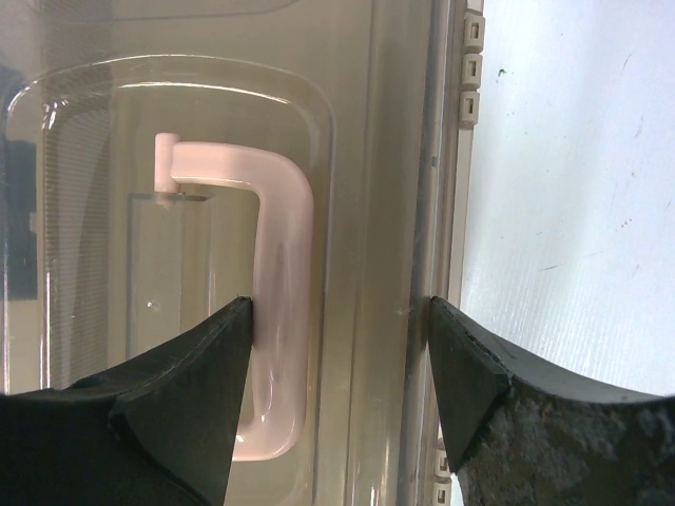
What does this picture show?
Two dark gripper fingers are positioned over a translucent plastic case with a pale pink handle, resting on a white surface.
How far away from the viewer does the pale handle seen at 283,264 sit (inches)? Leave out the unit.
5.1
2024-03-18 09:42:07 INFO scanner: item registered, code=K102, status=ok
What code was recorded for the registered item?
The recorded code was K102.
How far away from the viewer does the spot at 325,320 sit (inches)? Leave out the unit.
5.5
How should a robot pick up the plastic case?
Grip it gently by its handle.
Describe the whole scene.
A translucent, brownish-grey plastic case with a pale pink handle fills the left and middle of the view. Two dark gripper fingers reach in from the bottom, and a white surface with small marks and scratches is visible on the right.
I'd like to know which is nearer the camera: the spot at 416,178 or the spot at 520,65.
spot at 416,178
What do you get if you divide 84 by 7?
Dividing 84 by 7 gives 12.
